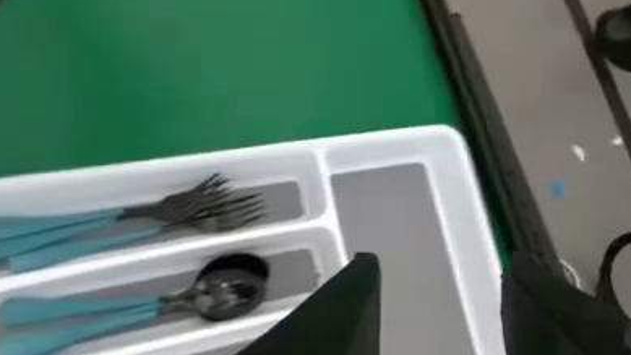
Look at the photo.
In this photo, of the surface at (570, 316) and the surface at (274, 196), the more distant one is the surface at (274, 196).
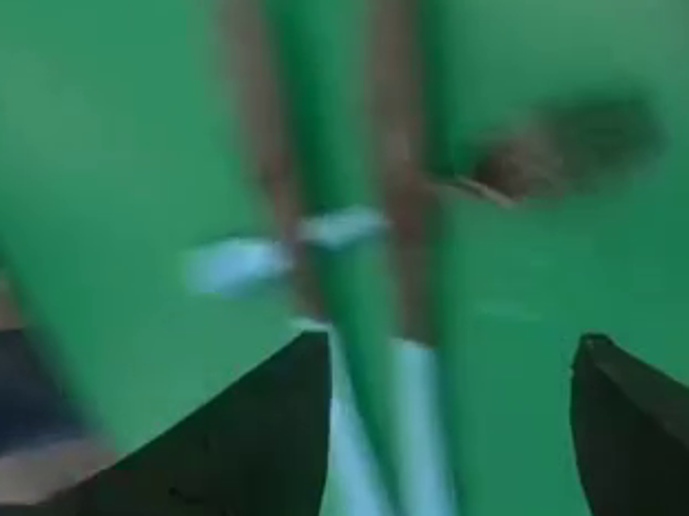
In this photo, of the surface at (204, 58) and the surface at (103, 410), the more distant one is the surface at (103, 410).
